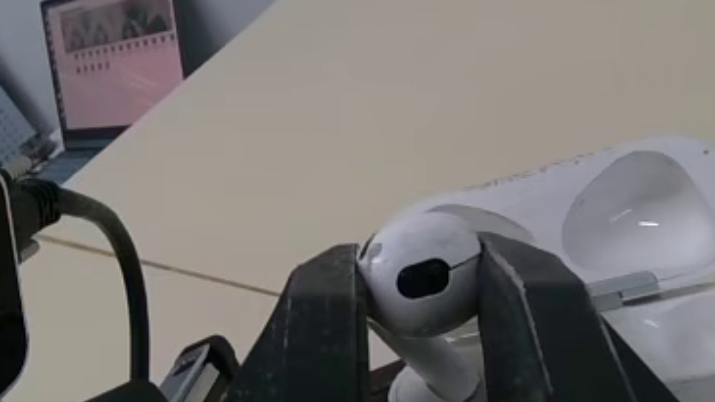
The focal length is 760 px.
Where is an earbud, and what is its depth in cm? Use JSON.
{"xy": [418, 265], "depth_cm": 9.3}
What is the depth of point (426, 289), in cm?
9.2
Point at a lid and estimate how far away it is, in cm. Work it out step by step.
Position in the image: (631, 214)
Edges: (566, 162), (603, 292)
Apparent size = sqrt((603 - 566)^2 + (292 - 162)^2) = 135 px
Actual size ≈ 2.0 cm
Depth = focal length * actual size / apparent size = 760 * 2.0 / 135 = 11.3 cm
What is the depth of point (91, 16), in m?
0.99
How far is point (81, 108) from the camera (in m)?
1.04
